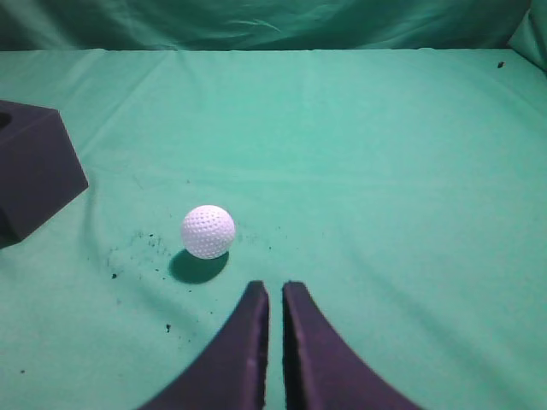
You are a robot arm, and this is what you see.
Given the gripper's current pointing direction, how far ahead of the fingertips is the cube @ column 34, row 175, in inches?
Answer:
Approx. 8.6 inches
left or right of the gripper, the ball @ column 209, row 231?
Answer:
Left
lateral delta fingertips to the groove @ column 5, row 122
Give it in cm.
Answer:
Left: 21.2 centimetres
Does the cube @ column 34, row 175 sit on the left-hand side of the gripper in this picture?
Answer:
Yes
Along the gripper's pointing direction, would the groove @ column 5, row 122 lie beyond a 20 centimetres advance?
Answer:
Yes
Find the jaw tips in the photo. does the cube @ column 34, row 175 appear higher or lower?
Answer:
Higher
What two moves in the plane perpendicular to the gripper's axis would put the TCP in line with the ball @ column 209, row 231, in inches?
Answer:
Left: 1.6 inches and down: 2.9 inches
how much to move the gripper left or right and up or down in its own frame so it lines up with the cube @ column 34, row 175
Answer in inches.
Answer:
Left: 7.3 inches and down: 2.2 inches
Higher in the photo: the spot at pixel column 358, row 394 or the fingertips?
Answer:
The fingertips
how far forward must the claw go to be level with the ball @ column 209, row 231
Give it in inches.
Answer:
Approx. 6.0 inches
